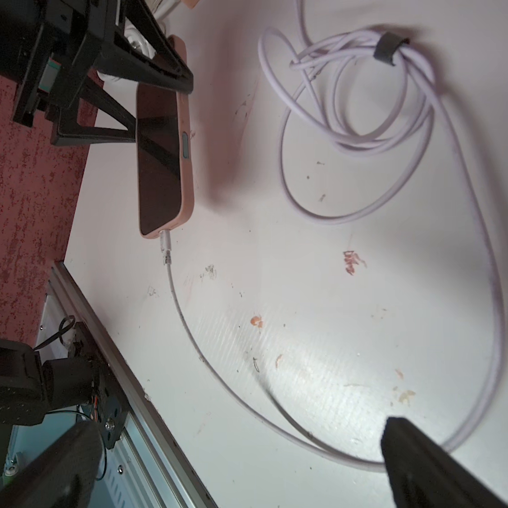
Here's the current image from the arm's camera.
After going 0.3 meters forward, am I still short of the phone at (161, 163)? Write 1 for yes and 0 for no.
0

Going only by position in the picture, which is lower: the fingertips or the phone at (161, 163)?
the fingertips

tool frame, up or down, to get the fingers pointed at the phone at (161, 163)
up

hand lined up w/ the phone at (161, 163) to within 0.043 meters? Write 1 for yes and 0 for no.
0

